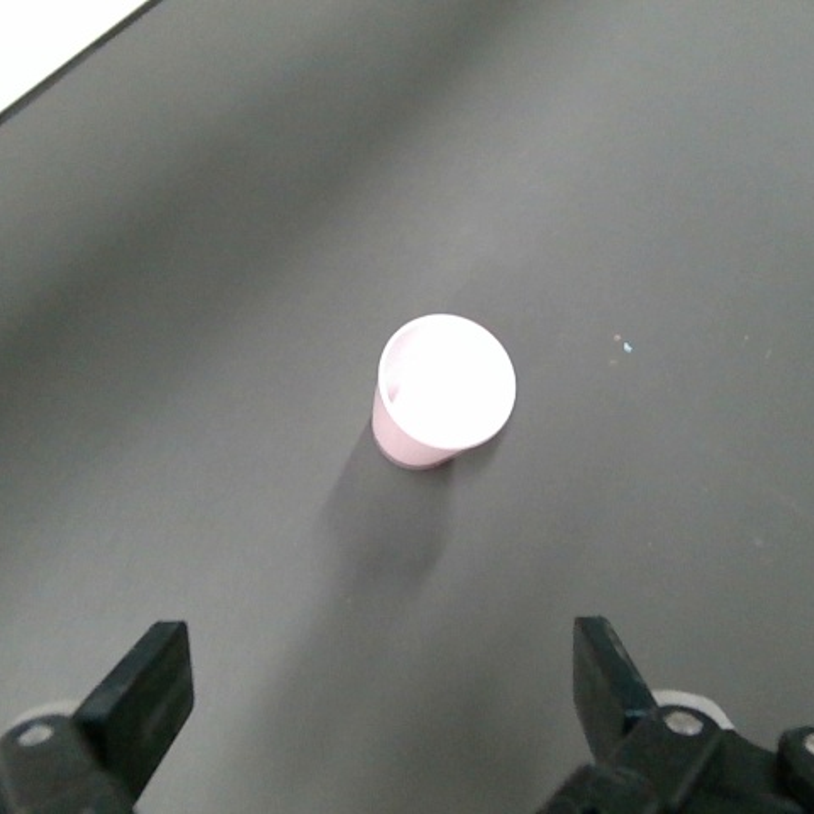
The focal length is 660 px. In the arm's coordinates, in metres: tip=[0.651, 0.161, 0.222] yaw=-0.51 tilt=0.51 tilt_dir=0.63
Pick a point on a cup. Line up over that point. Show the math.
Cup: at (446, 390)
Going straight down, the gripper lands at: (321, 668)
Error right in the image: about 0.062 m
Error up in the image: about 0.149 m
Image right, in the arm's axes = (cos(yaw), sin(yaw)) = (cos(-0.51), sin(-0.51)) = (0.873, -0.488)
Image up, in the arm's axes = (-sin(yaw), cos(yaw)) = (0.488, 0.873)
Move = error right * image right + error up * image up = 0.062 * (0.873, -0.488) + 0.149 * (0.488, 0.873) = (0.127, 0.100) m
Target = tip + move = (0.651, 0.161) + (0.127, 0.100) = (0.778, 0.261) m
Distance to move = sqrt(0.127^2 + 0.100^2) = 0.162 m
Lined up before the move (within 0.02 m)? 0.162 >= 0.02, so no
